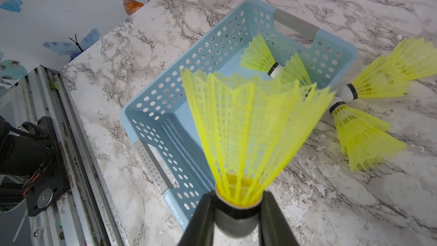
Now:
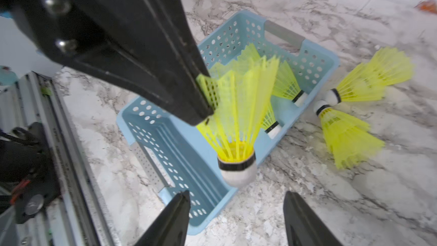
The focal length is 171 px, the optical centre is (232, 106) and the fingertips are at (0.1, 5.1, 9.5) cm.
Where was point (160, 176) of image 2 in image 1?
[163, 176]
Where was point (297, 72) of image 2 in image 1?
[309, 66]
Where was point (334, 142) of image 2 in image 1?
[348, 143]
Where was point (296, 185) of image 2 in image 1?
[306, 187]
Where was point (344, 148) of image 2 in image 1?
[361, 150]
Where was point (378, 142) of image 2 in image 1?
[399, 144]
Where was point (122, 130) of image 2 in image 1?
[125, 128]
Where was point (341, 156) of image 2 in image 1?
[357, 159]
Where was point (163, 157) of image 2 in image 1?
[167, 155]
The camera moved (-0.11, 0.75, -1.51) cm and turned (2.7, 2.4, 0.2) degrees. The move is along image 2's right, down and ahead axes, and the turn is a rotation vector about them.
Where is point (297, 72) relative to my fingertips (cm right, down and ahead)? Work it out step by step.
Same point in image 1: (309, 66)
Lens distortion: small
Corrected for the turn = (309, 66) rotated by (-2.7, -2.4, -0.2) degrees = (300, 75)
Parallax in x = 300 − 297 = 3 px, too small to triangulate
Depth ≈ 31.2 cm
Right of the camera ≈ 11.9 cm
Down from the camera ≈ -5.8 cm
Offset = (right, down, depth) − fingertips = (11.9, -5.8, 31.2) − (0.1, 5.1, 9.5) = (11.8, -10.9, 21.7) cm
Would the fingertips close on that exact spot? no
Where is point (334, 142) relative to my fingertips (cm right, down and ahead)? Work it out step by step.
Same point in image 1: (348, 143)
Lens distortion: small
Corrected for the turn = (348, 143) rotated by (-2.7, -2.4, -0.2) degrees = (339, 150)
Parallax in y = 150 − 142 = 8 px, too small to triangulate
Depth ≈ 23.9 cm
Right of the camera ≈ 14.3 cm
Down from the camera ≈ 4.7 cm
Offset = (right, down, depth) − fingertips = (14.3, 4.7, 23.9) − (0.1, 5.1, 9.5) = (14.2, -0.4, 14.4) cm
Would the fingertips close on that exact spot? no
